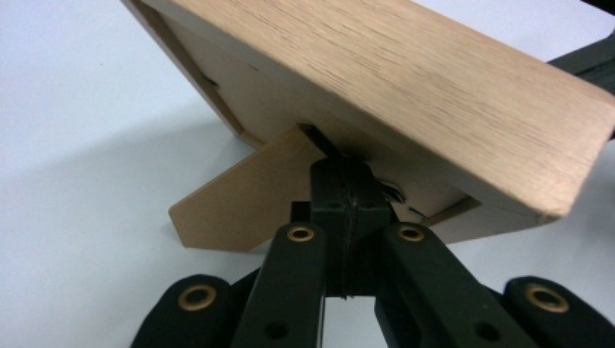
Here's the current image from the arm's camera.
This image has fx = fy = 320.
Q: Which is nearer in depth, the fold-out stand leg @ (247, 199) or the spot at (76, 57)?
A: The fold-out stand leg @ (247, 199).
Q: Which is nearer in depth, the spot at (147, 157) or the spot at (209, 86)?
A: The spot at (209, 86).
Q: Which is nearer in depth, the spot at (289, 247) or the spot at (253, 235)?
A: The spot at (289, 247).
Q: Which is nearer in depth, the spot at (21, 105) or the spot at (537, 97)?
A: The spot at (537, 97).
